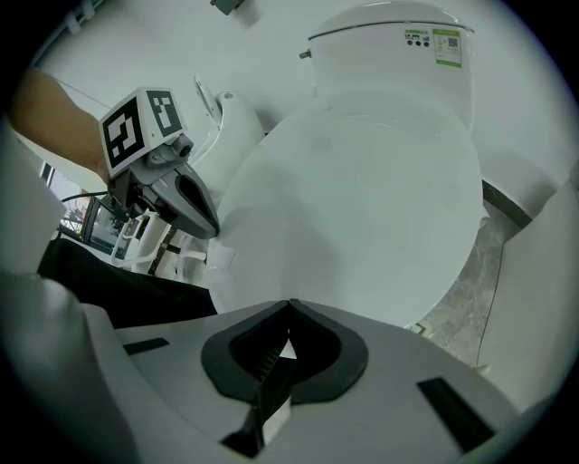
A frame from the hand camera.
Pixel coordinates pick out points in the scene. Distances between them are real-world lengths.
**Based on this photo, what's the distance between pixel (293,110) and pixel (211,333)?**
112.6 cm

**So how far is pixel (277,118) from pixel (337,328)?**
128.5 cm

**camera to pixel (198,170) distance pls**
72.0 cm

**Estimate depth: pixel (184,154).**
12.8 cm

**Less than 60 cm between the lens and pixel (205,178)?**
nope

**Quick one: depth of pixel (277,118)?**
89.0 cm

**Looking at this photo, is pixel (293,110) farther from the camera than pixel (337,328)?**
yep

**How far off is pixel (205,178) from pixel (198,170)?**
6.9 cm

